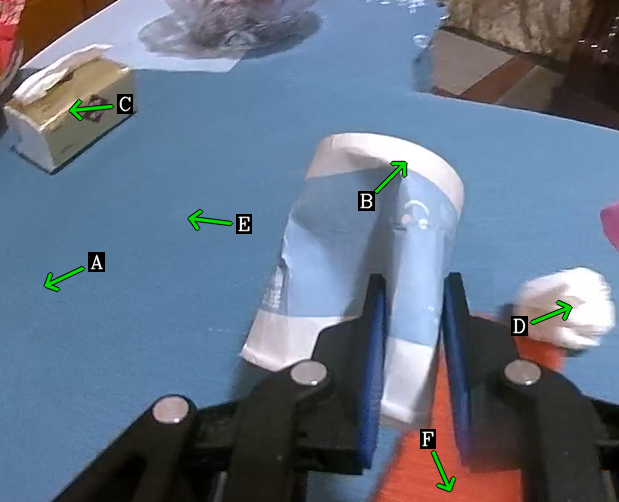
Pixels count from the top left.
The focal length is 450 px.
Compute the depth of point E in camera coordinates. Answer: 32.6cm.
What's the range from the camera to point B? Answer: 11.5cm.
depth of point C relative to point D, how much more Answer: 12.8cm.
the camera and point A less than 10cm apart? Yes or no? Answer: No.
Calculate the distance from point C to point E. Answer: 15.9cm.
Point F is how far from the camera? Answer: 18.1cm.
